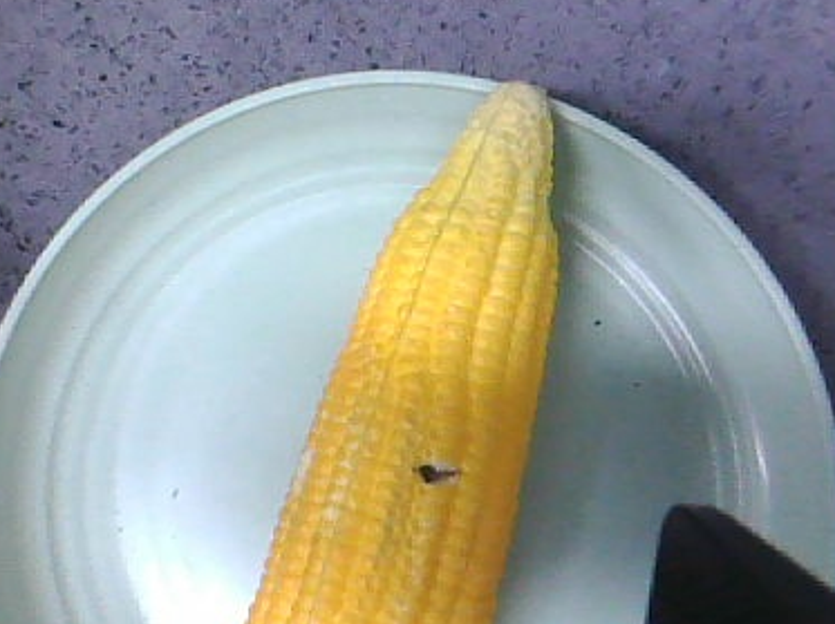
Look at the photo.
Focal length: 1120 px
Query: How far should you strafe to line up with the corn?
Result: Right 1 cm
Query: Compute the lateral displacement of the light green plate at <160, 358> from the center of the fingertips.
Result: Left 4 cm
Query: How much reach is still needed along the approach axis to get level with the light green plate at <160, 358>?
Result: 15 cm
Query: Quick one: depth of the corn?
Result: 22 cm
